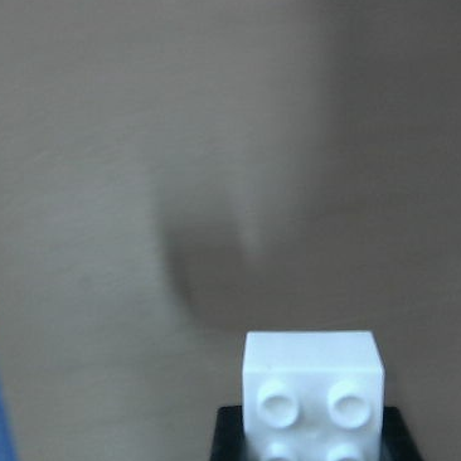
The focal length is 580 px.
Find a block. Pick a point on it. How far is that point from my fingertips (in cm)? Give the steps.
Where the fingertips would meet: at (314, 436), depth ≈ 16.0 cm
Block: at (311, 382), depth ≈ 13.9 cm
Forward = object depth − fingertip depth = 13.9 − 16.0 = -2.1 cm
Right of the fingertips ≈ -0.2 cm
Down from the fingertips ≈ -2.1 cm
Straight-line distance = √(forward² + right² + down²) = √((-2.1)² + (-0.2)² + (-2.1)²) = 3.0 cm
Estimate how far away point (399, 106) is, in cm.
17.3
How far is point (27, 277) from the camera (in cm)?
18.8
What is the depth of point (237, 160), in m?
0.178
